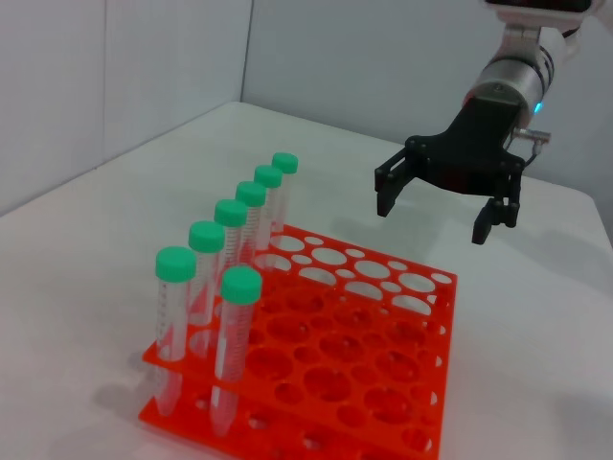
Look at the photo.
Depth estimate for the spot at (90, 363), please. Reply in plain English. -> Roughly 15.4 inches from the viewpoint.
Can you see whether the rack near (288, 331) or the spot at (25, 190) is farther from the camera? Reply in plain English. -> the spot at (25, 190)
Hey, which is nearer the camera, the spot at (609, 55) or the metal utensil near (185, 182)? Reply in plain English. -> I don't see any metal utensil in this image.
